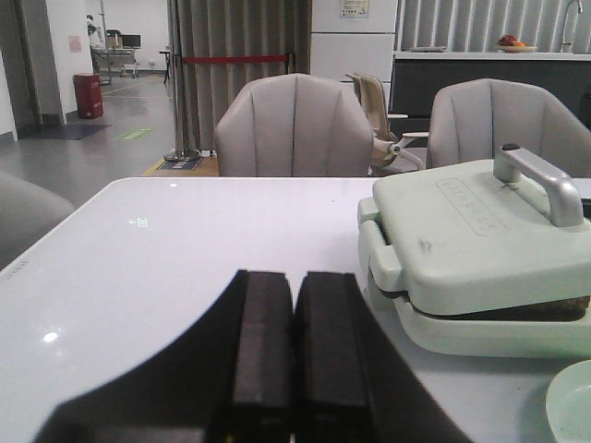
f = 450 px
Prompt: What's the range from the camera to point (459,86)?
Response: Approx. 138.2 centimeters

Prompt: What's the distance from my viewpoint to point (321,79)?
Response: Approx. 147.3 centimeters

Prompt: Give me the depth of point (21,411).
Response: Approx. 34.5 centimeters

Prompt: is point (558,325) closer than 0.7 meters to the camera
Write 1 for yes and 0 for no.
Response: 1

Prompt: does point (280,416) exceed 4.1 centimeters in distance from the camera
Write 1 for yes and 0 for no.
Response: 1

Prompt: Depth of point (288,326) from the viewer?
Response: Approx. 9.3 centimeters

